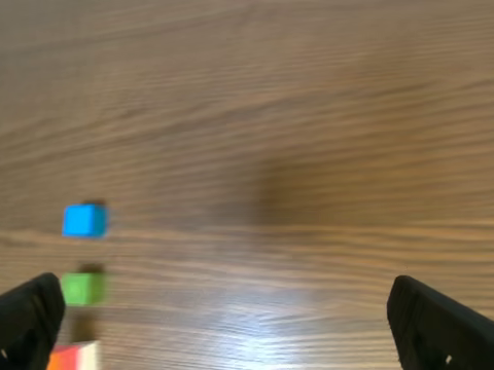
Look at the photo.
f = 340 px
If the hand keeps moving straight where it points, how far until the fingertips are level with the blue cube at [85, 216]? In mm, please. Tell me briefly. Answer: About 189 millimetres.
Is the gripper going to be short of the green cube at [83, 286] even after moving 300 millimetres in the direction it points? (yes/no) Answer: no
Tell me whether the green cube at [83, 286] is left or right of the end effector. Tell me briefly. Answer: Left.
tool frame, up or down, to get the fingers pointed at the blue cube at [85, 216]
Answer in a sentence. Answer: In the gripper frame, pointing straight at the blue cube at [85, 216] requires the gripper to move down.
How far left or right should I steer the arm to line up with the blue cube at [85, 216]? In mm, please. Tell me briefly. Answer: Approximately 134 millimetres left.
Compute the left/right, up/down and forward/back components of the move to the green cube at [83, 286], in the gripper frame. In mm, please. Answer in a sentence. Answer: It's 130 millimetres left, 146 millimetres down and 148 millimetres forward in the gripper's frame.
